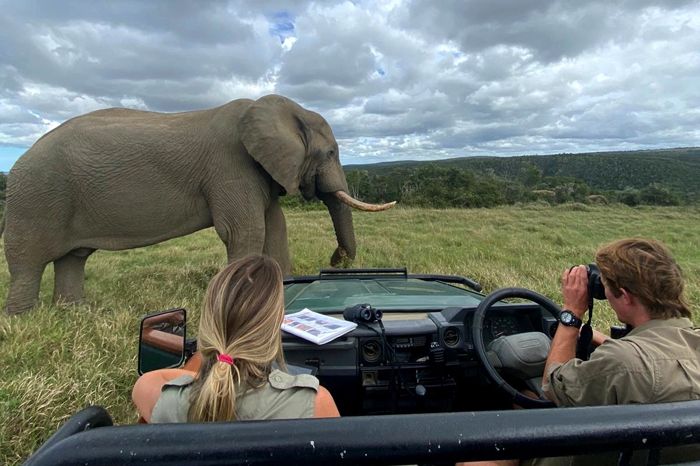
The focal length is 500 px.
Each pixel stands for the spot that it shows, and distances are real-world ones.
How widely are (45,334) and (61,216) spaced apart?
5.43 ft

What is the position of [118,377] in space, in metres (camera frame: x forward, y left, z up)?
(3.78, 1.74, -1.09)

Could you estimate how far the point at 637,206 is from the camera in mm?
25953

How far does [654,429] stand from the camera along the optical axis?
899 mm

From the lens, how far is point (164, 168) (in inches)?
232

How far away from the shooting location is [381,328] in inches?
92.0

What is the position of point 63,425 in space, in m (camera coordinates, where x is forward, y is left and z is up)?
(0.90, 0.51, -0.34)

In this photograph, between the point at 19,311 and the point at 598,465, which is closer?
the point at 598,465

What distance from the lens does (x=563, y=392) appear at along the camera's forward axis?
1627 mm

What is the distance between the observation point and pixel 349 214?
731 centimetres

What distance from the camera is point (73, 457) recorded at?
79cm

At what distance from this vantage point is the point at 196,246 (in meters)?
11.8

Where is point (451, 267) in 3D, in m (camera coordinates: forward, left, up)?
(7.82, -1.58, -0.53)

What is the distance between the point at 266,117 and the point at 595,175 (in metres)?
79.0

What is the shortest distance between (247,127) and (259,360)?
4917 mm

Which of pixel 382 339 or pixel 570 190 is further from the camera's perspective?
pixel 570 190

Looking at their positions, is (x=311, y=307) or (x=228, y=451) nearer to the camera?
(x=228, y=451)

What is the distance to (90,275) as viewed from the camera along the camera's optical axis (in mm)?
8539

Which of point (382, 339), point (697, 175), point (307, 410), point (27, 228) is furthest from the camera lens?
point (697, 175)

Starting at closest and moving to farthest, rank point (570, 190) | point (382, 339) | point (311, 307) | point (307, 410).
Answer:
point (307, 410) → point (382, 339) → point (311, 307) → point (570, 190)

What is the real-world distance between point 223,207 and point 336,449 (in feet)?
17.7

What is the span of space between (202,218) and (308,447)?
5.70 m

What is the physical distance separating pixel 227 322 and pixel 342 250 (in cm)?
596
